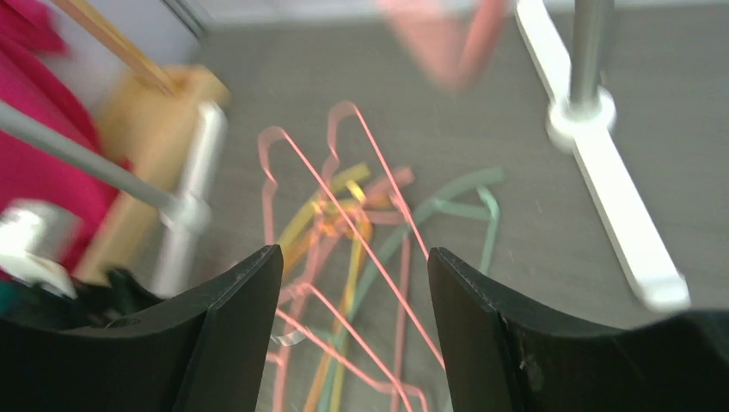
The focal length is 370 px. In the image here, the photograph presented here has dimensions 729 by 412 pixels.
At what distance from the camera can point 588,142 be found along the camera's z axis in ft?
1.131

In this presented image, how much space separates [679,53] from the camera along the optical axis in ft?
1.204

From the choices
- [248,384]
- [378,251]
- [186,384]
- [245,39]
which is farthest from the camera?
[245,39]

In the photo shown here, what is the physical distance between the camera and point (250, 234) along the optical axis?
0.484m

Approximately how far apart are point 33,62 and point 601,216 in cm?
75.0

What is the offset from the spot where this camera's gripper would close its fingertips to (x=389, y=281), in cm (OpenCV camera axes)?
(3.3, 5.5, 23.0)

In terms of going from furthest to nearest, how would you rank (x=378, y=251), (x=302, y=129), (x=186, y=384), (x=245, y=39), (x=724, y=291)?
1. (x=245, y=39)
2. (x=302, y=129)
3. (x=378, y=251)
4. (x=724, y=291)
5. (x=186, y=384)

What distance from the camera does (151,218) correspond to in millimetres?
555

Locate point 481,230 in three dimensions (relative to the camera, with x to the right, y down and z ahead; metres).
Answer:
(0.122, 0.020, 0.371)

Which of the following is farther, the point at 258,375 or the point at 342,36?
the point at 342,36

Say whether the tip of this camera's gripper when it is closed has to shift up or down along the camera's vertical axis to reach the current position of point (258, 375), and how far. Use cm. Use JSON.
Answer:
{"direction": "down", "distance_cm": 3.5}

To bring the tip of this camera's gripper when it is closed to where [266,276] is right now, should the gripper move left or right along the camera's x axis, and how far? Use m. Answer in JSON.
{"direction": "left", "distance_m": 0.029}

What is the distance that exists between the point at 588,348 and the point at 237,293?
7.9cm

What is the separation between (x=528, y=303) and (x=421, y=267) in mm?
293

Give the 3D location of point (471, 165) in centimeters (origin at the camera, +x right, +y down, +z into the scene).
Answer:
(12.1, -4.9, 40.5)

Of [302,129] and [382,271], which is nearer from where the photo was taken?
[382,271]

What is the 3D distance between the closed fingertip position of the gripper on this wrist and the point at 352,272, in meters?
0.252

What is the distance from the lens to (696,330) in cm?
3.6

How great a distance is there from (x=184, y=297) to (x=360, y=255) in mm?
316

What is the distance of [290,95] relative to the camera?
567 millimetres

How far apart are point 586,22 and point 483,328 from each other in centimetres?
28.4

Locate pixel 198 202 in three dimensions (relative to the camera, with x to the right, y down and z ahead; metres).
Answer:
(-0.224, -0.011, 0.514)

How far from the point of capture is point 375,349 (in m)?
0.362

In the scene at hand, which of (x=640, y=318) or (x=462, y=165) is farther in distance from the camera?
(x=462, y=165)

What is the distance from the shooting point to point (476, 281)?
0.103 m

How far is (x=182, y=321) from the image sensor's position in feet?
0.240

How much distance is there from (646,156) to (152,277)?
60.2 cm
